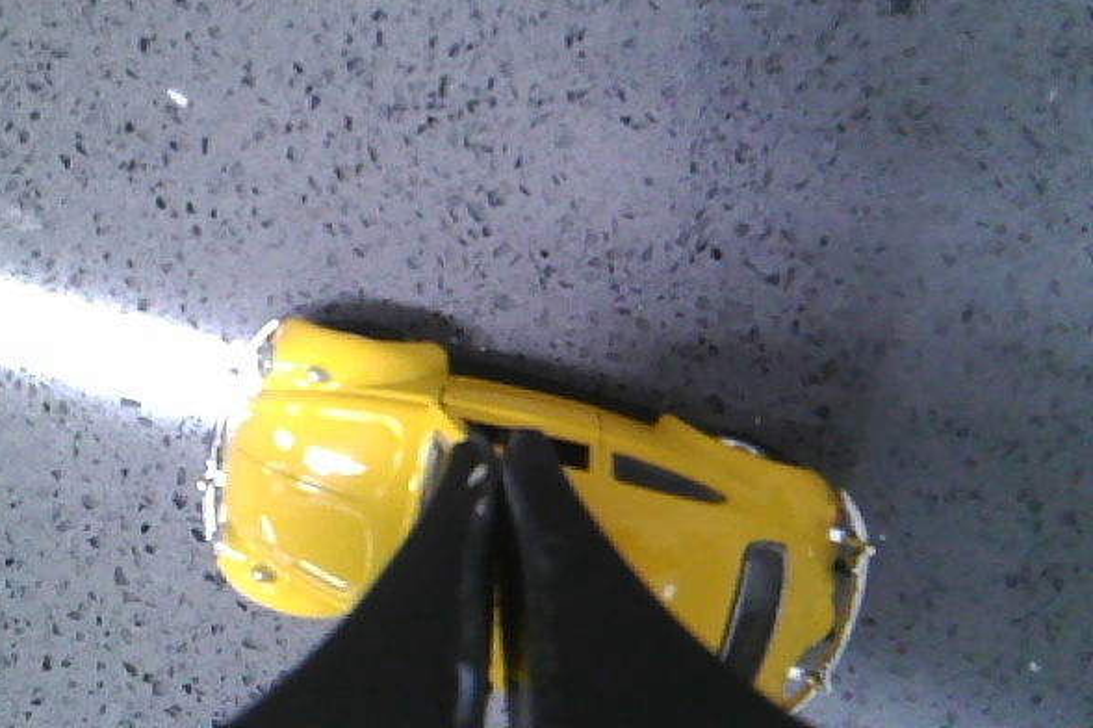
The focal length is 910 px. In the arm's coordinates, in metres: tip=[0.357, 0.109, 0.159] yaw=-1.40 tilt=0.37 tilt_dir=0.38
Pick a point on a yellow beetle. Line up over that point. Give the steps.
Yellow beetle: at (320, 478)
Going straight down, the gripper lands at: (530, 435)
Offset right in the picture ≈ -0.032 m
Offset up in the picture ≈ -0.002 m
Picture right, in the arm's axes = (cos(yaw), sin(yaw)) = (cos(-1.40), sin(-1.40)) = (0.170, -0.985)
Picture up, in the arm's axes = (-sin(yaw), cos(yaw)) = (0.985, 0.170)
Move = offset right × picture right + offset up × picture up = -0.032 × (0.170, -0.985) + (-0.002) × (0.985, 0.170) = (-0.007, 0.031) m
Goal = tip + move = (0.357, 0.109) + (-0.007, 0.031) = (0.350, 0.140) m
Length of the move = √((-0.007)² + 0.031²) = 0.032 m
Lined up before the move (within 0.02 m)? 0.032 ≥ 0.02, so no
